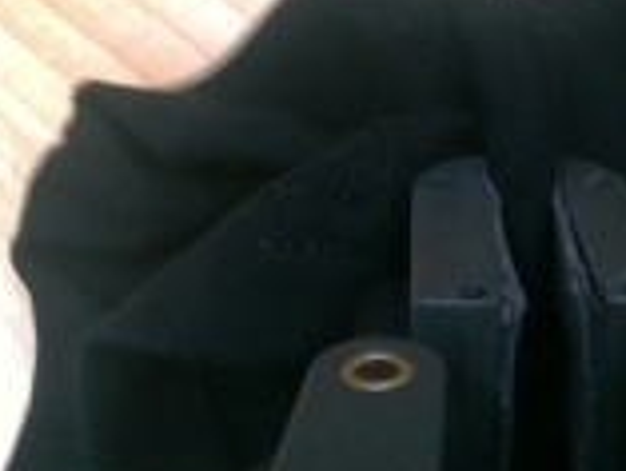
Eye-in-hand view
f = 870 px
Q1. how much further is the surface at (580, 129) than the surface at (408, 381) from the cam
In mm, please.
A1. ~83 mm

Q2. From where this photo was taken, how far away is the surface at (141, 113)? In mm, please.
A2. ~158 mm

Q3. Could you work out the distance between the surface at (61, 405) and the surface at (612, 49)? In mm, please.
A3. ~115 mm

